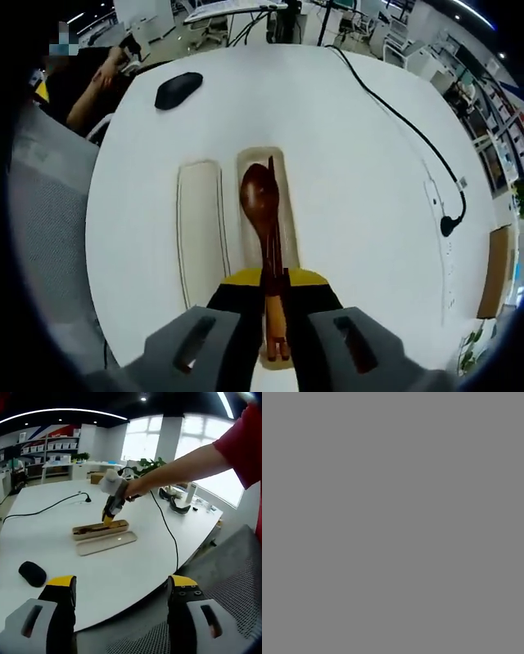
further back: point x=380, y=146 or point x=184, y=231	Point x=380, y=146
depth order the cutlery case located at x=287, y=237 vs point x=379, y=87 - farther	Point x=379, y=87
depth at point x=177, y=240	162 millimeters
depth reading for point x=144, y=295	132 millimeters
